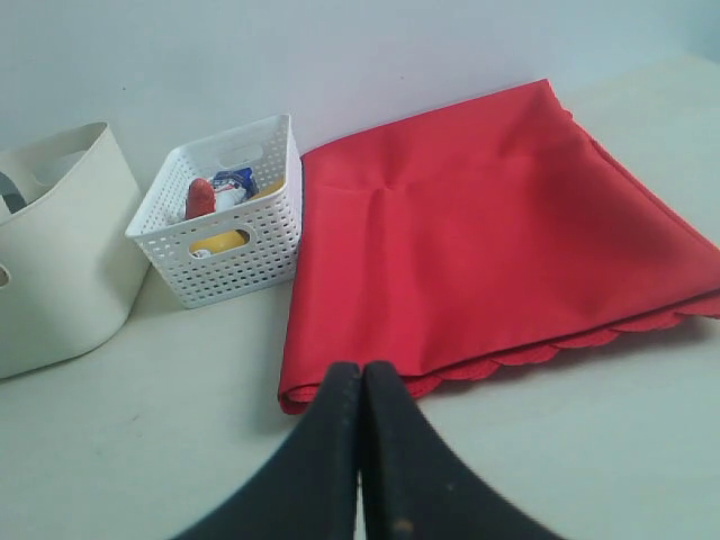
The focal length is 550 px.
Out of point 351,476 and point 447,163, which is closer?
point 351,476

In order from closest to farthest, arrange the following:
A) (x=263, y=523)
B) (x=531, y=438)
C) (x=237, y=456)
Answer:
1. (x=263, y=523)
2. (x=531, y=438)
3. (x=237, y=456)

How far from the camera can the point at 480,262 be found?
1.403 feet

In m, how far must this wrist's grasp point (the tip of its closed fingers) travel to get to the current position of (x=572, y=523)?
0.200

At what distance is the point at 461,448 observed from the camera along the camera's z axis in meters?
0.313

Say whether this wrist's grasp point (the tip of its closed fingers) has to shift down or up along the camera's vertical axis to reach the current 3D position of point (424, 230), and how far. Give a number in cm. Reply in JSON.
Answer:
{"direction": "up", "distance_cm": 5.0}

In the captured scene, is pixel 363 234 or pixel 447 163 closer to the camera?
pixel 363 234

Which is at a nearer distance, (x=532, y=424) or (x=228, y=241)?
(x=532, y=424)

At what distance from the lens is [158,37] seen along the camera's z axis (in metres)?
0.595

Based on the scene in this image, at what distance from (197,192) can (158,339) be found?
142 millimetres

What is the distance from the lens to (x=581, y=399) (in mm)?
318

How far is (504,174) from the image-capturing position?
533 millimetres

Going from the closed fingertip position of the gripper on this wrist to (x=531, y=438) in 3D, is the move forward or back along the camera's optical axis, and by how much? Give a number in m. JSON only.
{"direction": "forward", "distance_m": 0.186}

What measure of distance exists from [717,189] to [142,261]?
1.745 feet

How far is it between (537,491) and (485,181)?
31.3cm

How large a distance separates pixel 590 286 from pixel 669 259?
0.049 metres

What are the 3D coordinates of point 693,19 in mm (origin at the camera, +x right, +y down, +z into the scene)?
(386, -263, 643)

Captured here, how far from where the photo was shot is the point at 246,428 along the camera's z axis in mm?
370

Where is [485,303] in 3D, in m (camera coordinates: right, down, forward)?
(0.088, 0.038, 0.385)

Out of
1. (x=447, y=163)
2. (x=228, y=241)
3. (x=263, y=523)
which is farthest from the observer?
(x=447, y=163)

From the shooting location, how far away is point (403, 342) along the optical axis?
38.6cm

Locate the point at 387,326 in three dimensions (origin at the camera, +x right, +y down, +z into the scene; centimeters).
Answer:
(2.2, 5.7, 40.2)

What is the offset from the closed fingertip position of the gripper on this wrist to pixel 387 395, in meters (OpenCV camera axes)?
(0.004, -0.007, -0.021)

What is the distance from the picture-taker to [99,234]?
510 mm

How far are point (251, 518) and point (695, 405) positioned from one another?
0.305 m

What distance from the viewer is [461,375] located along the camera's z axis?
0.345 meters
